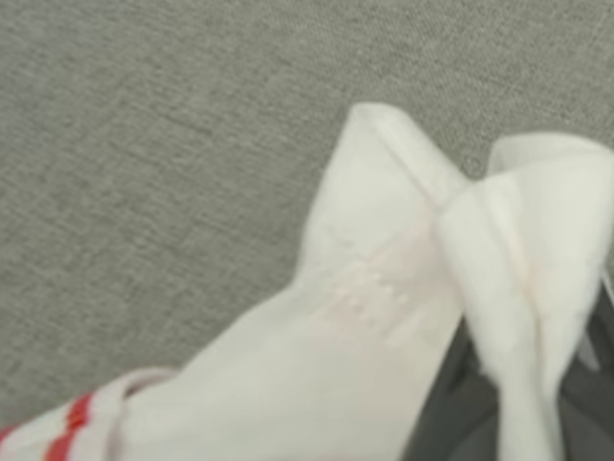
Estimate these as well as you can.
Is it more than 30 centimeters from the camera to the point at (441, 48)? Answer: no
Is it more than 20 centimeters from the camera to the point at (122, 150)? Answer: no
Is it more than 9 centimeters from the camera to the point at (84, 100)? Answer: yes
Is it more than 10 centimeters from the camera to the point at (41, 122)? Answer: yes
